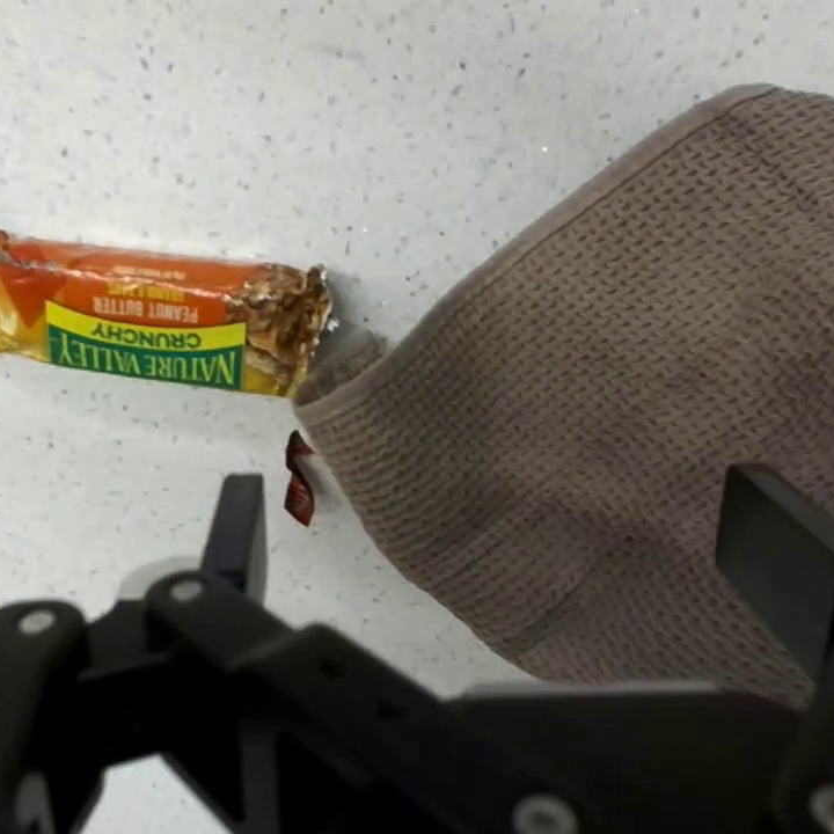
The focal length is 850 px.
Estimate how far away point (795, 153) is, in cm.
24.7
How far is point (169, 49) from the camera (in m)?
0.27
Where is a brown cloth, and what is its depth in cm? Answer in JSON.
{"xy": [664, 383], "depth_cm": 26.0}
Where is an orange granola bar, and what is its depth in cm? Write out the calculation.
Position in the image: (152, 312)
Endpoints: (137, 376), (153, 252)
Apparent size = √((153 - 137)² + (376 - 252)²) = 125 px
Physical size ≈ 4.2 cm
Distance from the camera = focal length × physical size / apparent size = 850 × 4.2 / 125 = 28.6 cm
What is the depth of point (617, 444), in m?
0.27
